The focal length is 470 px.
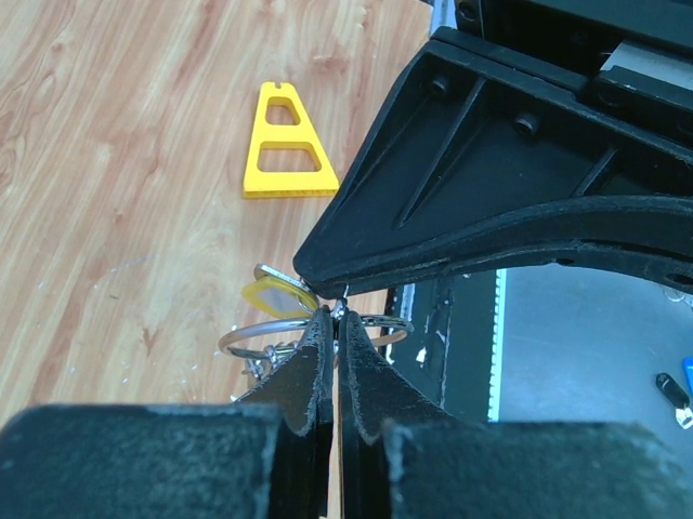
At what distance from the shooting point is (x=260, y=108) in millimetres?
477

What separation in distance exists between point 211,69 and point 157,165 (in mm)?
127

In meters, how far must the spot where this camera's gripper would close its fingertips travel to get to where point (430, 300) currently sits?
0.349

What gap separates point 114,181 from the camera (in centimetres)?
41.9

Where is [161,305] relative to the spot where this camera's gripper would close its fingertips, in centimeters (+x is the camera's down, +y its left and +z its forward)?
(2.1, 15.6, 25.1)

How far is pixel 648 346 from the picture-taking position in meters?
0.563

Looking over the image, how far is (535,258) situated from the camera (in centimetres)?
14.2

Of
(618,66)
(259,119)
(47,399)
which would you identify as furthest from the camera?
(259,119)

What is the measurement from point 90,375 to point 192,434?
39.4 centimetres

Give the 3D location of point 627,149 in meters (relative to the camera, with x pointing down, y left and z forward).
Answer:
(-0.026, -0.068, 0.113)

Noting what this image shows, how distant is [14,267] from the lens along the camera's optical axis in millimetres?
372

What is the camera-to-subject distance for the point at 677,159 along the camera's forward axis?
105mm

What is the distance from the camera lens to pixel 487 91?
0.130 m

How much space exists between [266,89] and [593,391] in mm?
485

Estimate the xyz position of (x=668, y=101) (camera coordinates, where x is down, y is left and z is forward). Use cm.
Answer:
(-3.4, -7.0, 10.1)

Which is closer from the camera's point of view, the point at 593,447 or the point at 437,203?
the point at 593,447

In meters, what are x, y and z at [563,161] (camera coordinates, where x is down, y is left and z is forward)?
(-0.027, -0.059, 0.128)

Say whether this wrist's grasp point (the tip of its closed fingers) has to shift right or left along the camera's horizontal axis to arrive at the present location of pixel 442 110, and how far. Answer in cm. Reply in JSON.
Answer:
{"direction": "right", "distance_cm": 3.3}

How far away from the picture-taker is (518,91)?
123 mm

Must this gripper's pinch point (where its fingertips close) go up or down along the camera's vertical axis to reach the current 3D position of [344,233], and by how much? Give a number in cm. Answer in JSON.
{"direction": "up", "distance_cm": 2.7}

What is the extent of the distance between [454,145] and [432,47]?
0.096 feet

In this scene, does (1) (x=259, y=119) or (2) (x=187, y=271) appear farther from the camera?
(1) (x=259, y=119)

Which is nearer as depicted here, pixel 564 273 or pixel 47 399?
pixel 47 399

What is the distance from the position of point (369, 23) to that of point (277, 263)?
1.109 ft

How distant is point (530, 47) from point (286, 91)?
1.291 feet

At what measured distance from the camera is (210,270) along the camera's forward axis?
1.386 ft

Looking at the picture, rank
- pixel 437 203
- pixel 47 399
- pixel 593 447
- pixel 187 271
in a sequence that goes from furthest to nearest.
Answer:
pixel 187 271, pixel 47 399, pixel 437 203, pixel 593 447
